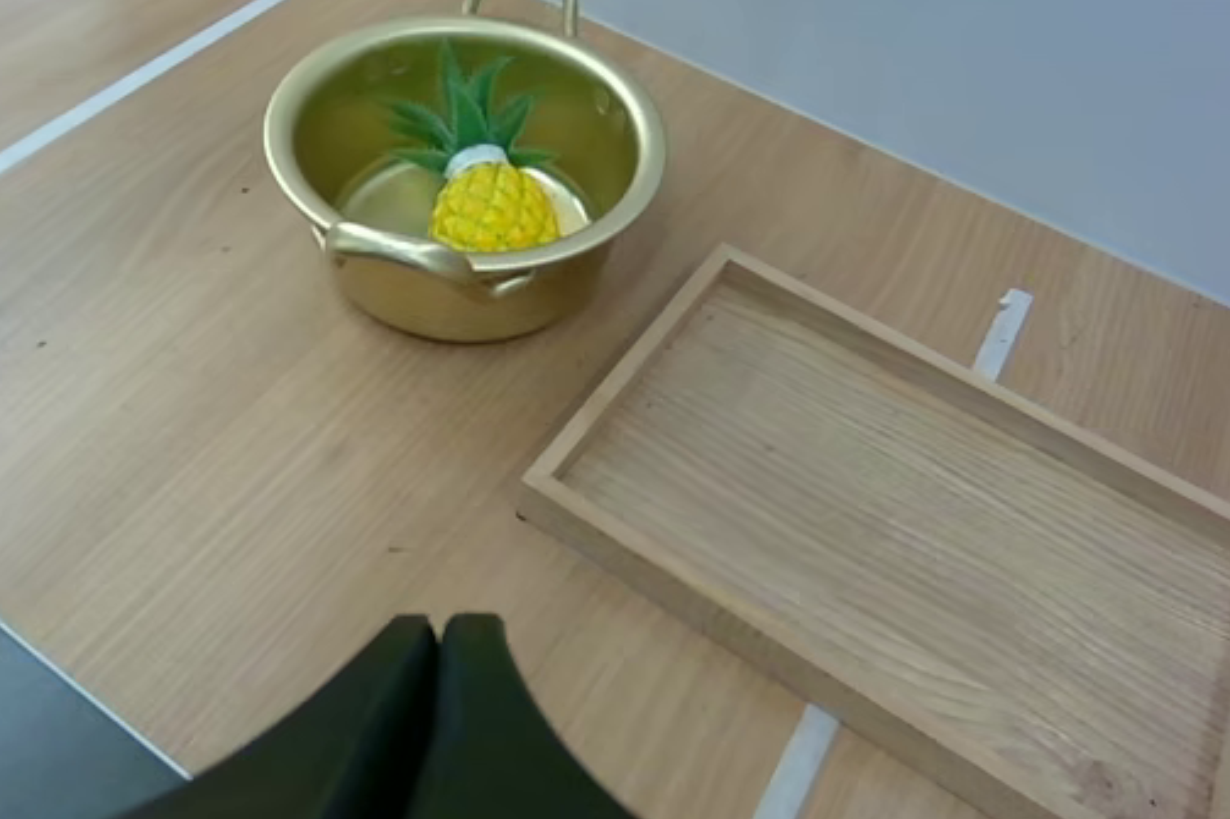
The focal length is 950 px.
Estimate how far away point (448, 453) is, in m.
0.38
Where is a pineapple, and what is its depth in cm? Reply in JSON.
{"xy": [492, 206], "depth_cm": 38.4}
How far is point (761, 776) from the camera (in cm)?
31.4
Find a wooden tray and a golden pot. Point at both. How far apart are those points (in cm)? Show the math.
Wooden tray: pixel (1020, 607), depth ≈ 35.1 cm
Golden pot: pixel (331, 138), depth ≈ 42.6 cm
Offset across the image ≈ 33.6 cm
Depth offset = 42.6 − 35.1 = 7.5 cm
Straight-line distance = √(offset across the image² + depth offset²) = √(33.6² + 7.5²) = 34.4 cm
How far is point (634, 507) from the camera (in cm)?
36.2
